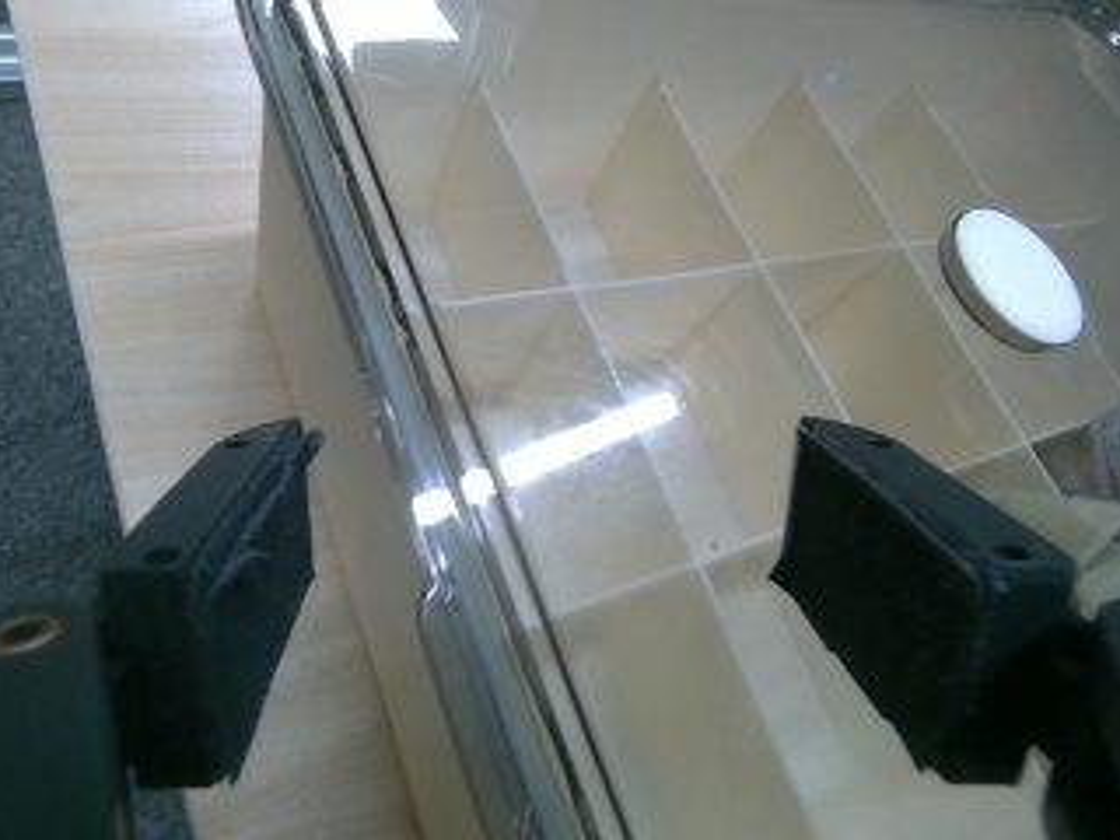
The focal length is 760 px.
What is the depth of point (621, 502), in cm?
16.1
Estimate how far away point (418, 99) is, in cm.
18.4
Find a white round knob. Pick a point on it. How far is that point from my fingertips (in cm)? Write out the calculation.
Where the fingertips would meet: at (542, 470), depth: about 11.4 cm
White round knob: at (1009, 278), depth: about 16.2 cm
Ahead = object depth - fingertip depth = 16.2 - 11.4 = 4.8 cm
Right of the fingertips: about 10.5 cm
Down from the fingertips: about -3.8 cm
Straight-line distance = sqrt(ahead^2 + right^2 + down^2) = sqrt(4.8^2 + 10.5^2 + (-3.8)^2) = 12.2 cm
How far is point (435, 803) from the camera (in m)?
0.144
